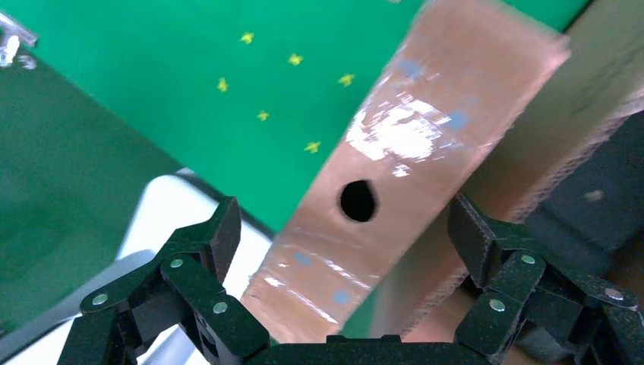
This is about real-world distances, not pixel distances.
Euclidean distance the spot at pixel [499, 243] to the spot at pixel [194, 27]:
38 cm.
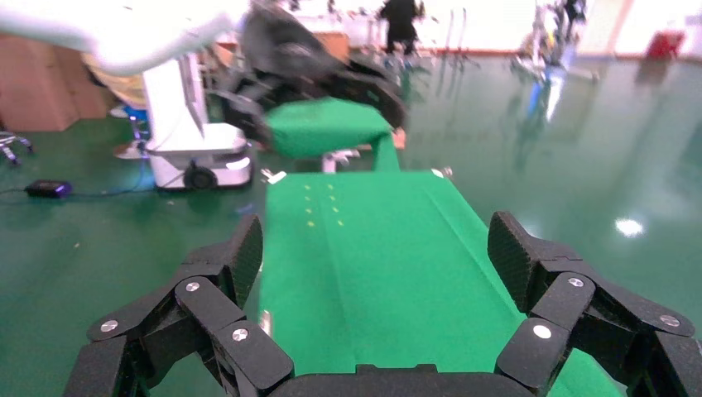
Euclidean distance the spot at pixel [483, 297] to the spot at pixel [482, 354]:
12 cm.
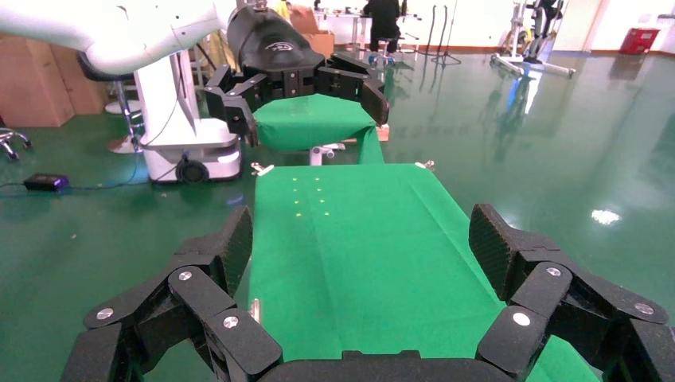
Euclidean distance the spot at pixel [298, 304] to the spot at pixel [306, 300]:
2 cm.
